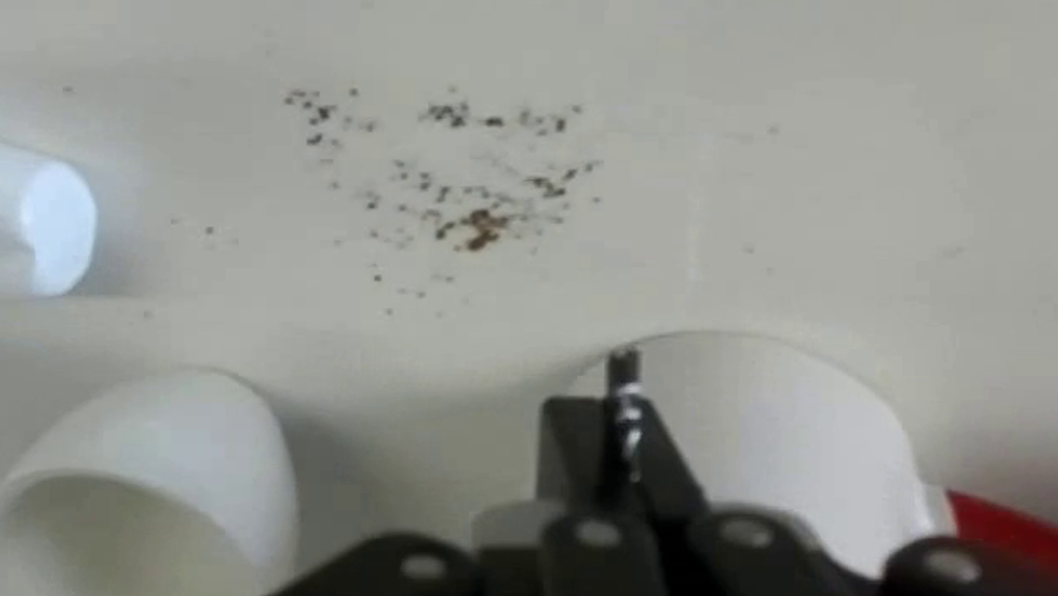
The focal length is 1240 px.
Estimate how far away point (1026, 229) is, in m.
0.201
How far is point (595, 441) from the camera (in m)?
0.153
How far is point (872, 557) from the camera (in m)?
0.197
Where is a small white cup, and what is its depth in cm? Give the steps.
Pixel: (115, 542)
Edge pixels: (21, 590), (281, 438)
Apparent size = √((281 - 21)² + (590 - 438)²) = 301 px
Real size ≈ 6.4 cm
Depth = focal length · real size / apparent size = 1240 · 6.4 / 301 = 26.4 cm
